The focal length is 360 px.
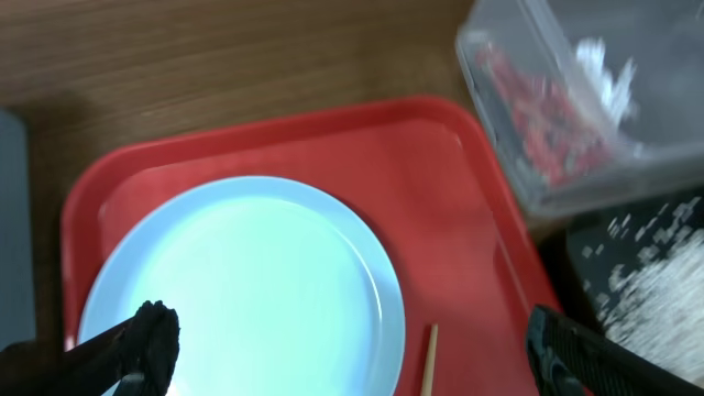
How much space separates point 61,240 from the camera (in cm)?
22.0

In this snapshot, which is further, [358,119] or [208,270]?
[358,119]

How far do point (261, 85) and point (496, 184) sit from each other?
0.659 ft

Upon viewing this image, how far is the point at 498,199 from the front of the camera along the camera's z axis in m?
0.267

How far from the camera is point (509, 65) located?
267mm

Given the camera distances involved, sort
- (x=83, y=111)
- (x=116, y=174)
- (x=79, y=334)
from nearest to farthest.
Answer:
(x=79, y=334) < (x=116, y=174) < (x=83, y=111)

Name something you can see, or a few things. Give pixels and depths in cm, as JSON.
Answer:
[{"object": "plate", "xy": [243, 287], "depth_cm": 22.7}]

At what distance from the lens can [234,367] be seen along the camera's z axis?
0.700ft

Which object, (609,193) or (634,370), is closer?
(634,370)

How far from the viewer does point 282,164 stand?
26.6cm

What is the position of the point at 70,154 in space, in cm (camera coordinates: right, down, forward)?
(-20.2, -3.2, 25.3)

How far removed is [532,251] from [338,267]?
13.6cm

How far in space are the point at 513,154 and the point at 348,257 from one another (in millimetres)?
156

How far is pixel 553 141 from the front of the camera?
266 millimetres

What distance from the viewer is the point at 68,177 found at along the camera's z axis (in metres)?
0.247

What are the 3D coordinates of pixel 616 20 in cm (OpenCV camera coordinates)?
(26.7, -18.1, 35.7)

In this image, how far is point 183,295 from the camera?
21.8 centimetres

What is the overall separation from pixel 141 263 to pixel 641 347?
0.342 metres
